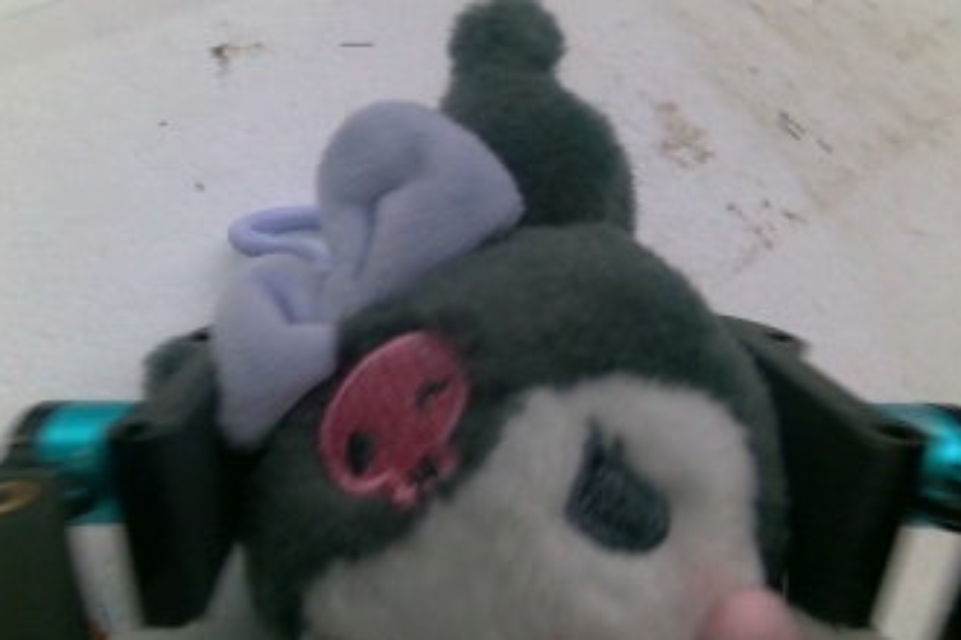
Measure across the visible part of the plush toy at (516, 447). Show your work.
Actual size ≈ 6.2 cm
Edges: (252, 592), (726, 333)
Size in pixels = √((726 − 252)² + (592 − 333)²) = 540 px
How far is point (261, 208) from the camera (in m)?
0.138
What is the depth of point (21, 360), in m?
0.119
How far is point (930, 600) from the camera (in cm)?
9.8
